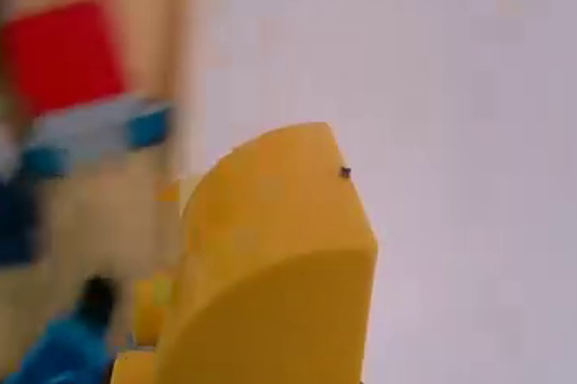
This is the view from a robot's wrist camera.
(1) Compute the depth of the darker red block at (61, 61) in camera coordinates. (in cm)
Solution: about 19.0 cm
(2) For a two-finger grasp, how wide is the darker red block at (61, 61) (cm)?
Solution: about 3.3 cm
